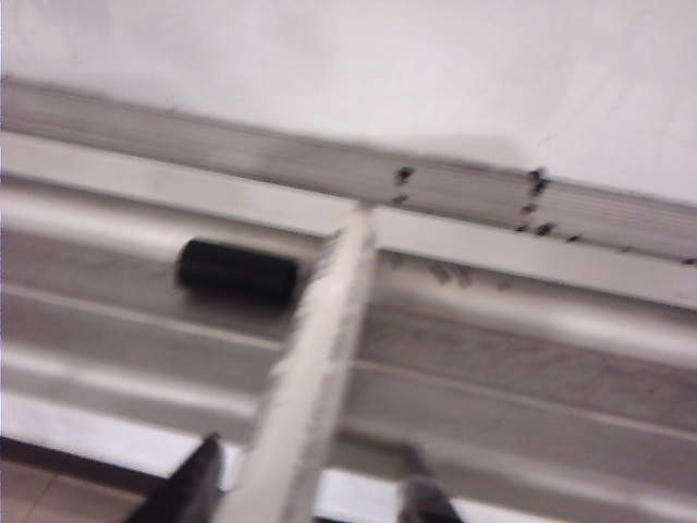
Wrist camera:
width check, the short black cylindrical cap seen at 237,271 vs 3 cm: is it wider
no
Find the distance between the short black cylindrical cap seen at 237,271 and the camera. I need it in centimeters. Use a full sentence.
From the lens, the short black cylindrical cap seen at 237,271 is about 13.9 cm away.
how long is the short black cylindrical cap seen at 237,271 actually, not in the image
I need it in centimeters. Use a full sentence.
The actual length of the short black cylindrical cap seen at 237,271 is close to 3.4 cm.
